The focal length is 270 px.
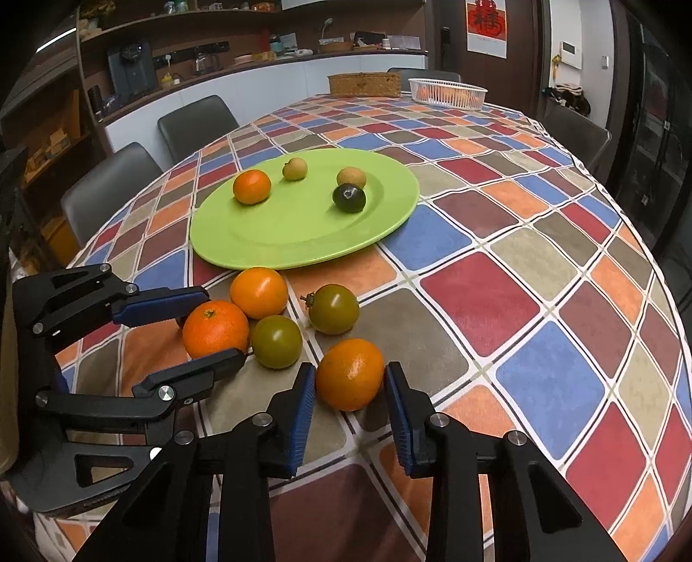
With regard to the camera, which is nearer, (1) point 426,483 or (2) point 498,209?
(1) point 426,483

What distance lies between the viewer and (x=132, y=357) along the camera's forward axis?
5.96 inches

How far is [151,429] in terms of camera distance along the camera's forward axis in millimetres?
72

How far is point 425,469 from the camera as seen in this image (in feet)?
0.215

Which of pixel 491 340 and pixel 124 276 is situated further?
pixel 124 276

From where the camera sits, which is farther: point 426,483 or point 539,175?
point 539,175

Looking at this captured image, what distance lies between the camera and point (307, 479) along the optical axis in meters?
0.104

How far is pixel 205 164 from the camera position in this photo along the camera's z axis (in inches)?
16.13

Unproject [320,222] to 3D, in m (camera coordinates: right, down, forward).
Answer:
(-0.026, -0.064, 0.221)

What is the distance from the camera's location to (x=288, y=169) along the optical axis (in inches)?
10.54

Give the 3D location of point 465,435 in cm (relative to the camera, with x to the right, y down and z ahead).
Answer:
(3.5, 4.2, 6.9)

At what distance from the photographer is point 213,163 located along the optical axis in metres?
0.409

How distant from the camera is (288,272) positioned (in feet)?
0.623

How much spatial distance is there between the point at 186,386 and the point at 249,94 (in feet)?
5.313

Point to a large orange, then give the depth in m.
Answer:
(215, 330), 0.127 m

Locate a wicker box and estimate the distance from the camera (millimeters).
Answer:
[364,84], 721 millimeters

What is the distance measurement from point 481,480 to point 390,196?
0.223 m

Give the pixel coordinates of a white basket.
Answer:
[448, 92]

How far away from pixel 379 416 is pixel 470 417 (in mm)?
47

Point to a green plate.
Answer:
(277, 242)

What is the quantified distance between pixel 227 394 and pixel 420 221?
0.197m
